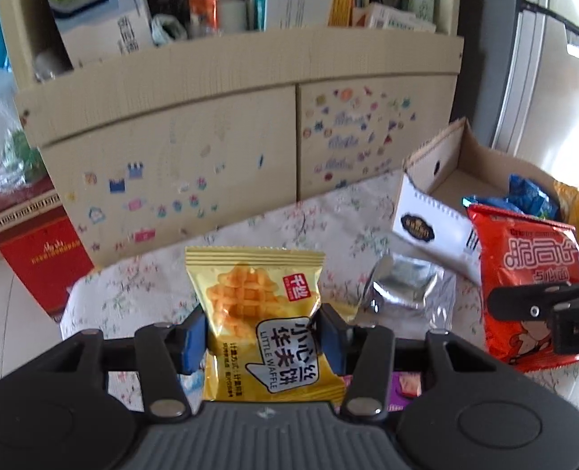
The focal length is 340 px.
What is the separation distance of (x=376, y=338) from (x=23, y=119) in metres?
0.319

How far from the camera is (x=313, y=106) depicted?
1.135 ft

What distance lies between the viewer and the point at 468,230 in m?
0.281

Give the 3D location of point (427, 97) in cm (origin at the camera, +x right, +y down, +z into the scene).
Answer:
(19.4, -18.9, 40.6)

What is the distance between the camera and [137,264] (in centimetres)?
33.6

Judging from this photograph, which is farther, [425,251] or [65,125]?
[425,251]

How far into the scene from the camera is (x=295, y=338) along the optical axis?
13.7cm

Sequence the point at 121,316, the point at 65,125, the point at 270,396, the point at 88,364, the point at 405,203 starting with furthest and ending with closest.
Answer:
1. the point at 405,203
2. the point at 121,316
3. the point at 65,125
4. the point at 270,396
5. the point at 88,364

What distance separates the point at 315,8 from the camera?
28.0 centimetres

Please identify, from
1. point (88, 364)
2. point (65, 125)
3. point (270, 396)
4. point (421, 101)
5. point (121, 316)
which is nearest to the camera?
point (88, 364)

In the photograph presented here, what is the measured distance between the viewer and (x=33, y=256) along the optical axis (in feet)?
1.531

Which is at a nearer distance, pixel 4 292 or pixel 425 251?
pixel 425 251

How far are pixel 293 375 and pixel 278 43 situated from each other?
28.8 cm

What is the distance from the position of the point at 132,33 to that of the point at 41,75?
0.095 metres

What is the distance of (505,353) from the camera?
0.477 ft

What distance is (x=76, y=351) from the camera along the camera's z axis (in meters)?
0.077

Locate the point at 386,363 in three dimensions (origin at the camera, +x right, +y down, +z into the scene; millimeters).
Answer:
(25, 33, 78)

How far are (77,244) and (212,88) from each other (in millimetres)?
408

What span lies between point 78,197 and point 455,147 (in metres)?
0.469

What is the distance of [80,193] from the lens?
28.9cm

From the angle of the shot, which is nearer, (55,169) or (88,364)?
(88,364)

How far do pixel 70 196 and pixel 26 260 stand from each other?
31.7 cm

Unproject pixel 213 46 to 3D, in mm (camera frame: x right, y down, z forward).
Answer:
(-67, -171, 262)
